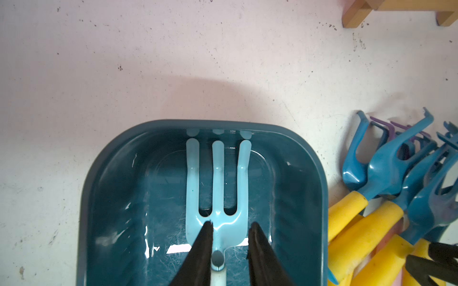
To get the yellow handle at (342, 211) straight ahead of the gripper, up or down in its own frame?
down
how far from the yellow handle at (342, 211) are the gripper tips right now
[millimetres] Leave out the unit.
145
